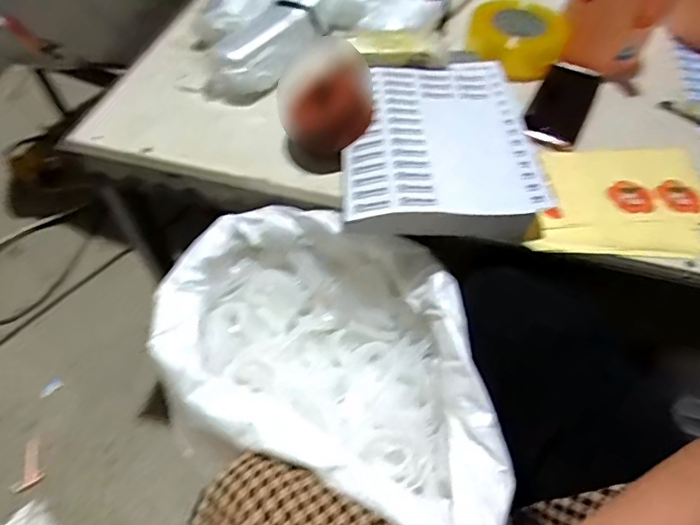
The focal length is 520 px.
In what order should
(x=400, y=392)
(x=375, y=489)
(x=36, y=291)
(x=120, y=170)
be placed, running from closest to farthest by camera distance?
1. (x=375, y=489)
2. (x=400, y=392)
3. (x=120, y=170)
4. (x=36, y=291)

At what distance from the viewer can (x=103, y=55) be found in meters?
1.051

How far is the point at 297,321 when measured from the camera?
0.641m

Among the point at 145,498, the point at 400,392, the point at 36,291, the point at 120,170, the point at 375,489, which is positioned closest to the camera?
the point at 375,489

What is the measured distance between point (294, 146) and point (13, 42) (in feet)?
2.636

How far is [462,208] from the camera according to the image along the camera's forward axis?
53.1 cm

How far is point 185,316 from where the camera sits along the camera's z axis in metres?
0.535

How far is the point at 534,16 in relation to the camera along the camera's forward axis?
31.74 inches

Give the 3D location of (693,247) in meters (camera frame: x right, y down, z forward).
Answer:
(0.375, -0.017, 0.550)

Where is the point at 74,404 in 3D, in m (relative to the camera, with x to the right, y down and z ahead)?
(-0.548, 0.284, 1.053)

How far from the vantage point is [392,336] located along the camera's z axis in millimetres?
626

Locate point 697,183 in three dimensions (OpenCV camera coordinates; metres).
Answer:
(0.421, -0.095, 0.612)

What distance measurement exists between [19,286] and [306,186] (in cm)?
100.4

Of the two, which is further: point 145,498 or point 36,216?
point 36,216

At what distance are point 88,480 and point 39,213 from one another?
2.370 ft

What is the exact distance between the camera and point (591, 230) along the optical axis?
1.836ft

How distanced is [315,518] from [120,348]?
0.800 meters

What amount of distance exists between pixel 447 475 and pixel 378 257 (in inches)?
9.77

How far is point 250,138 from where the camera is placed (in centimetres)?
66.3

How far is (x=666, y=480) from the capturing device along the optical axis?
0.346 metres

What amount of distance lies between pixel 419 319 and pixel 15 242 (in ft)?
3.805

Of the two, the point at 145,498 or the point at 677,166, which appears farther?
the point at 145,498
